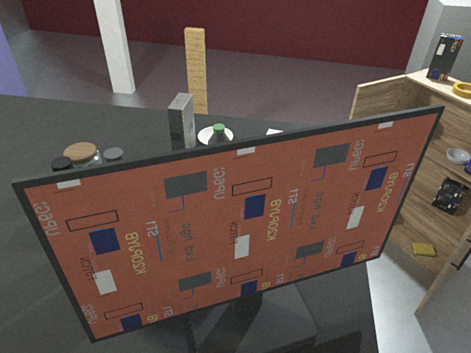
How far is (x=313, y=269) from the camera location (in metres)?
0.645

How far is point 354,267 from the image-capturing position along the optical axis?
771 mm

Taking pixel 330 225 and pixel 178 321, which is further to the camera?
pixel 178 321

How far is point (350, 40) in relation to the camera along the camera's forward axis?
3.738 meters

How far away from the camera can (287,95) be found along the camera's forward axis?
129.62 inches

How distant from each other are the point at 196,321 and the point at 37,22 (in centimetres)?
503.3

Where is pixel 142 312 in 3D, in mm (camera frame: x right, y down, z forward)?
(-144, 211, 556)

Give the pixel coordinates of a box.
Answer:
[182,122]

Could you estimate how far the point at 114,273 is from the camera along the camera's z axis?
1.573 feet

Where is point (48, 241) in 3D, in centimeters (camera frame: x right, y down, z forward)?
(-21.3, 7.5, 41.1)

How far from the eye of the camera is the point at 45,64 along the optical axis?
3.754 meters

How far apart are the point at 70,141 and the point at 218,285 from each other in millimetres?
781

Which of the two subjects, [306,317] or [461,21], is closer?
[306,317]

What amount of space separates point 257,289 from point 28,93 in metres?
3.374

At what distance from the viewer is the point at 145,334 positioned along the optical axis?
649 mm

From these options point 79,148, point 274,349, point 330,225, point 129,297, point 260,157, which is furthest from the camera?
point 79,148

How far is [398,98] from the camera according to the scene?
1.655 metres

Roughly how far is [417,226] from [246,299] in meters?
1.666
